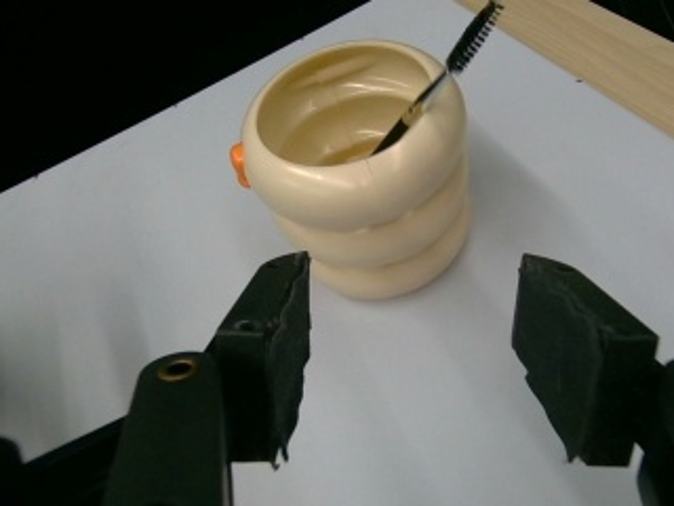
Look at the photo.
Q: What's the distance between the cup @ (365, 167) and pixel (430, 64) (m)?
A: 0.063
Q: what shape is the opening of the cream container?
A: it's round.
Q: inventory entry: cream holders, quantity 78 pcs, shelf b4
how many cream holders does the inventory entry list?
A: it lists 78 pcs.
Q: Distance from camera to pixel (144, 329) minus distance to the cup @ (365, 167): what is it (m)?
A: 0.111
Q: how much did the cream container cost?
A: i can't tell its price from the photo.
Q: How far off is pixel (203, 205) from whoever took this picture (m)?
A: 0.333
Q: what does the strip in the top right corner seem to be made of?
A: it looks like light-coloured wood.
